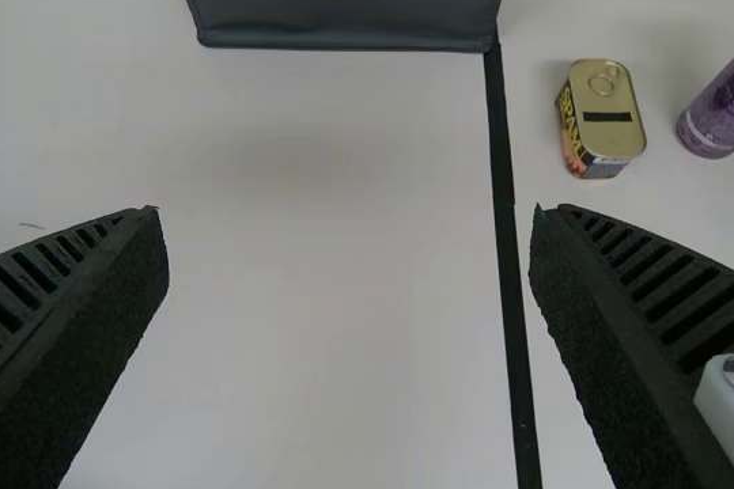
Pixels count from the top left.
<question>the small can at (598, 113), width
(Unit: cm)</question>
<answer>The small can at (598, 113): about 6.6 cm.</answer>
<question>Guess the length of the small can at (598, 113). (Unit: cm)</question>
<answer>My estimate is 10.9 cm.</answer>
